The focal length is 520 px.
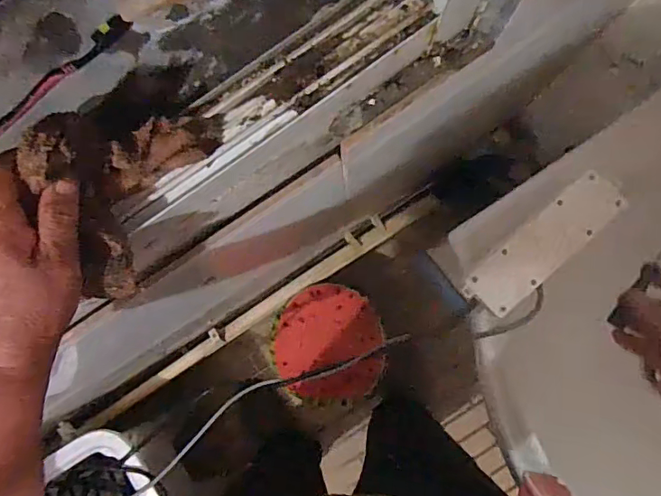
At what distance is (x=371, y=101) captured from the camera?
0.40 metres

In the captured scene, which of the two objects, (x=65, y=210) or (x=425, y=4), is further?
(x=425, y=4)

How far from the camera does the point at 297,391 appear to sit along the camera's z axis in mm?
1137

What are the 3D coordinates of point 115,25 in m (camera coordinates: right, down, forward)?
(-0.176, -0.182, 0.403)

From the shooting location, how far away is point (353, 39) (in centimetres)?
38.7

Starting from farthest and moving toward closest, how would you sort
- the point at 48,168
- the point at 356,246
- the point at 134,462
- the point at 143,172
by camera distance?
the point at 356,246, the point at 134,462, the point at 143,172, the point at 48,168

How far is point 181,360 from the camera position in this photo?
101.9 cm

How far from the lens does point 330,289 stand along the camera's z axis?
3.523 feet

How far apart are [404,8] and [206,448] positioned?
3.130 ft

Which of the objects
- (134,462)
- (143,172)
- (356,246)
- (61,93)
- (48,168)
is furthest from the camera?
(356,246)

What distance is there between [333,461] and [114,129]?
3.150 feet

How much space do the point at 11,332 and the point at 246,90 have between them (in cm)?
22.7

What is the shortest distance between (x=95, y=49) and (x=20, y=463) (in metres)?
0.31

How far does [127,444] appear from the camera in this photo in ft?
2.84

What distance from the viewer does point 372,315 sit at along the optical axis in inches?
42.71

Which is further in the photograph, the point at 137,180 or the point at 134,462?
the point at 134,462

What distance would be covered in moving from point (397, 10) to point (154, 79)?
0.20 m

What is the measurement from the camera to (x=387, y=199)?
994mm

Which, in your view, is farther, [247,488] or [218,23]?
[247,488]

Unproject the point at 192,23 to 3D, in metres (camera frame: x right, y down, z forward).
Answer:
(-0.113, -0.185, 0.410)

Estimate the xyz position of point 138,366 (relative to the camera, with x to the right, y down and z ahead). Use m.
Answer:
(-0.362, 0.221, 0.958)

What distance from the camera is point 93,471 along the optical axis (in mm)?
977

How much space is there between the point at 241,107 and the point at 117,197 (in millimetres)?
113
